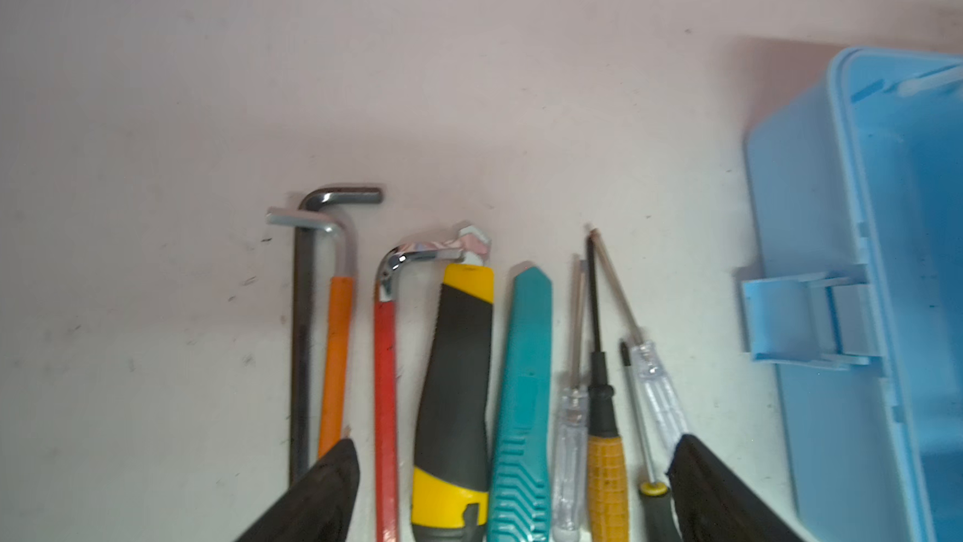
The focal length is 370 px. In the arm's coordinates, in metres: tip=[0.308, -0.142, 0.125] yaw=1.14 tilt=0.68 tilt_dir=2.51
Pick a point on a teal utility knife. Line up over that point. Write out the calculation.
Teal utility knife: pixel (524, 385)
Going straight down, the gripper lands at: (478, 396)
Error right in the picture ≈ 0.026 m
Error up in the picture ≈ 0.004 m
Picture right, in the arm's axes = (cos(yaw), sin(yaw)) = (cos(1.14), sin(1.14)) = (0.418, 0.909)
Picture up, in the arm's axes = (-sin(yaw), cos(yaw)) = (-0.909, 0.418)
Move = error right * picture right + error up * picture up = 0.026 * (0.418, 0.909) + 0.004 * (-0.909, 0.418) = (0.007, 0.025) m
Target = tip + move = (0.308, -0.142) + (0.007, 0.025) = (0.315, -0.117) m
Length of the move = sqrt(0.007^2 + 0.025^2) = 0.026 m
Lined up before the move (within 0.02 m)? 0.026 >= 0.02, so no
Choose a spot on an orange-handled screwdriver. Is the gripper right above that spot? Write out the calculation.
Orange-handled screwdriver: pixel (606, 486)
Going straight down, the gripper lands at: (478, 396)
Error right in the picture ≈ 0.067 m
Error up in the picture ≈ -0.044 m
Picture right, in the arm's axes = (cos(yaw), sin(yaw)) = (cos(1.14), sin(1.14)) = (0.418, 0.909)
Picture up, in the arm's axes = (-sin(yaw), cos(yaw)) = (-0.909, 0.418)
Move = error right * picture right + error up * picture up = 0.067 * (0.418, 0.909) + (-0.044) * (-0.909, 0.418) = (0.068, 0.043) m
Target = tip + move = (0.308, -0.142) + (0.068, 0.043) = (0.376, -0.099) m
Length of the move = sqrt(0.068^2 + 0.043^2) = 0.080 m
Lined up (within 0.02 m)? 0.080 >= 0.02, so no
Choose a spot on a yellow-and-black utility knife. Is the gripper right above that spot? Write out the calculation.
Yellow-and-black utility knife: pixel (453, 385)
Going straight down, the gripper lands at: (478, 396)
Error right in the picture ≈ -0.012 m
Error up in the picture ≈ 0.005 m
Picture right, in the arm's axes = (cos(yaw), sin(yaw)) = (cos(1.14), sin(1.14)) = (0.418, 0.909)
Picture up, in the arm's axes = (-sin(yaw), cos(yaw)) = (-0.909, 0.418)
Move = error right * picture right + error up * picture up = -0.012 * (0.418, 0.909) + 0.005 * (-0.909, 0.418) = (-0.010, -0.009) m
Target = tip + move = (0.308, -0.142) + (-0.010, -0.009) = (0.298, -0.151) m
Length of the move = sqrt((-0.010)^2 + (-0.009)^2) = 0.013 m
Lined up (within 0.02 m)? 0.013 < 0.02, so yes
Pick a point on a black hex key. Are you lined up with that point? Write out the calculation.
Black hex key: pixel (302, 328)
Going straight down, the gripper lands at: (478, 396)
Error right in the picture ≈ -0.092 m
Error up in the picture ≈ 0.033 m
Picture right, in the arm's axes = (cos(yaw), sin(yaw)) = (cos(1.14), sin(1.14)) = (0.418, 0.909)
Picture up, in the arm's axes = (-sin(yaw), cos(yaw)) = (-0.909, 0.418)
Move = error right * picture right + error up * picture up = -0.092 * (0.418, 0.909) + 0.033 * (-0.909, 0.418) = (-0.068, -0.070) m
Target = tip + move = (0.308, -0.142) + (-0.068, -0.070) = (0.240, -0.212) m
Length of the move = sqrt((-0.068)^2 + (-0.070)^2) = 0.098 m
Lined up (within 0.02 m)? 0.098 >= 0.02, so no
